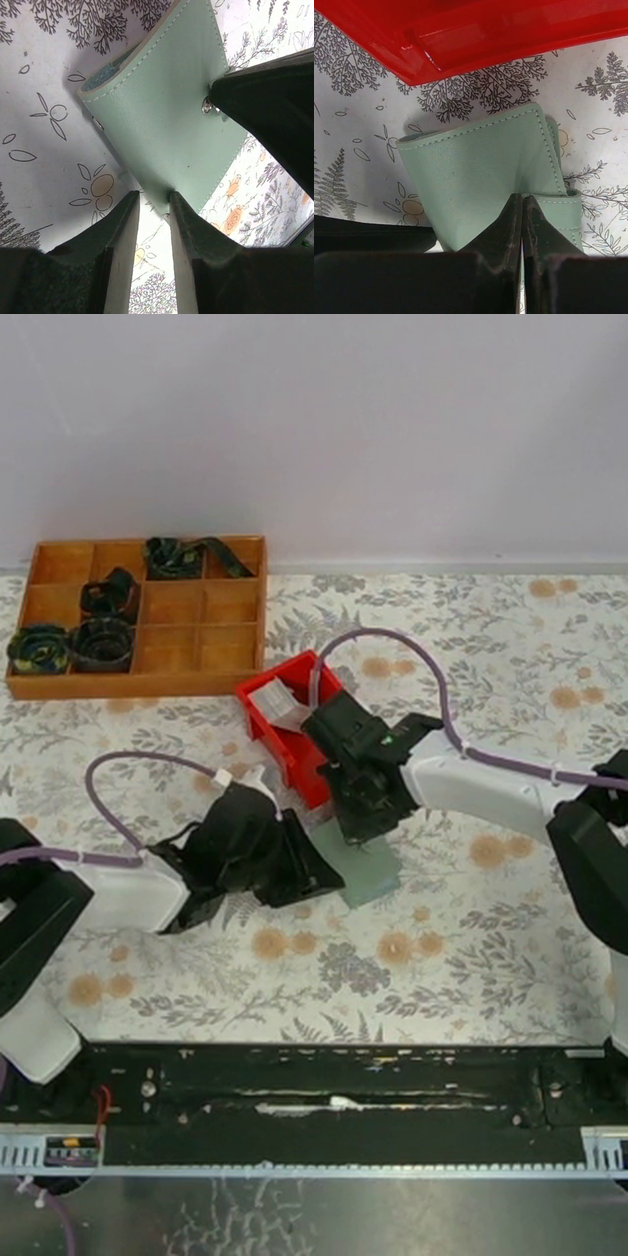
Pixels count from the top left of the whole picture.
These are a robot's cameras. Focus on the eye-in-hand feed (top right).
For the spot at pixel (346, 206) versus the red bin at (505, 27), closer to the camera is the red bin at (505, 27).
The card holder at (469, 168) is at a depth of 15 cm.
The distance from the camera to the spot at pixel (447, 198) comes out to 16 cm.
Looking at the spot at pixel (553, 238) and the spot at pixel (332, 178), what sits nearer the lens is the spot at pixel (553, 238).
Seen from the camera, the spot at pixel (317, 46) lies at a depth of 16 cm.
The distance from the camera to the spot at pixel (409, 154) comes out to 16 cm.
